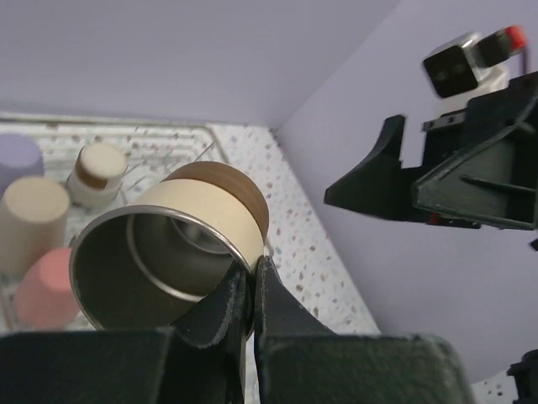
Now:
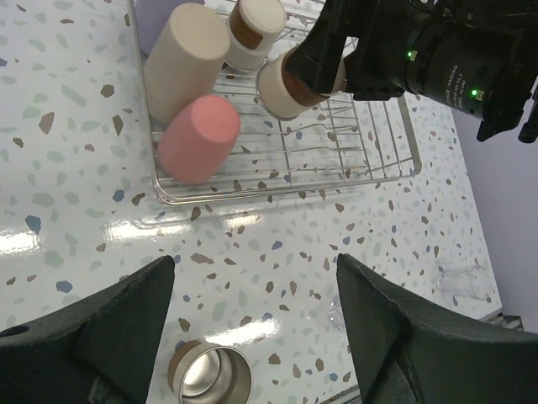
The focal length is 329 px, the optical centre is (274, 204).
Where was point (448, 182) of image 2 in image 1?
[313, 248]
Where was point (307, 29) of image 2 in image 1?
[158, 153]
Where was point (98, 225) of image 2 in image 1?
out of view
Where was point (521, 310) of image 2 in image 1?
hidden
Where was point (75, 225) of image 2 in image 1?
out of view
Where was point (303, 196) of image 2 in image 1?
hidden
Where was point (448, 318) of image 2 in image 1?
on the gripper
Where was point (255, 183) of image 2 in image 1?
hidden
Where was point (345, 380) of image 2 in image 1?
out of view
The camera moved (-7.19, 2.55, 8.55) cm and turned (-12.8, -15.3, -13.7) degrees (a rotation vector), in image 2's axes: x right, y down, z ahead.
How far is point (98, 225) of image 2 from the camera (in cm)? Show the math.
Match in image 1: out of view, so can't triangulate
Estimated depth ≈ 37.6 cm
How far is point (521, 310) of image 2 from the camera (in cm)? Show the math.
Match in image 1: hidden, so can't triangulate
Estimated depth ≈ 74.9 cm
